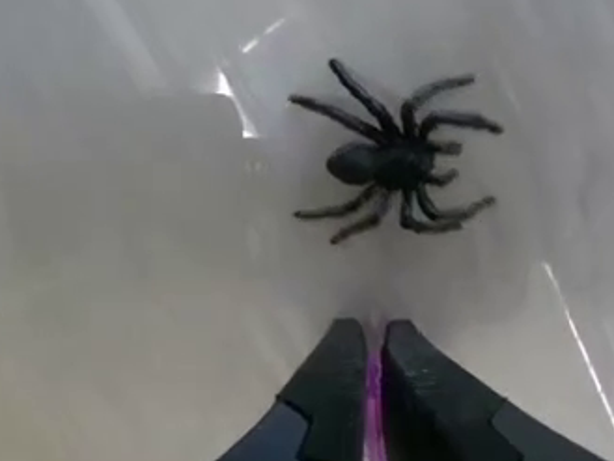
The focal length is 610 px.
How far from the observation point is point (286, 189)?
10.1cm

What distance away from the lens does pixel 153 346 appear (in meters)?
0.114

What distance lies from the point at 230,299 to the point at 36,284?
3.6cm

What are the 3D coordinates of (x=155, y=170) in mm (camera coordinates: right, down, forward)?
(-25, -10, 103)

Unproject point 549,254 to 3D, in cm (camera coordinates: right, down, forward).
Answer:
(4.1, 0.4, 10.0)

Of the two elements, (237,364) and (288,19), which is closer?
(288,19)

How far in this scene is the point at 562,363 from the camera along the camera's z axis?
0.106 m

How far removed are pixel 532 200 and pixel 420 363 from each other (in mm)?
33

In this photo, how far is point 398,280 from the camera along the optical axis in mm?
104

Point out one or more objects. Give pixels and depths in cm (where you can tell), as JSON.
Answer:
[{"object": "purple trinket", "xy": [377, 430]}, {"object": "black spider", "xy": [390, 153], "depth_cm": 9.6}]

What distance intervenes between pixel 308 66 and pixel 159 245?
0.040 meters

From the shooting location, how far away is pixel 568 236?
0.322 feet

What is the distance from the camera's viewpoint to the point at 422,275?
0.339 feet

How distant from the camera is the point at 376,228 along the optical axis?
0.333 feet

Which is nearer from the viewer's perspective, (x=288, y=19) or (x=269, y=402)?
(x=288, y=19)

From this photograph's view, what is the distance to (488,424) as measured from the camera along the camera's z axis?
68 millimetres
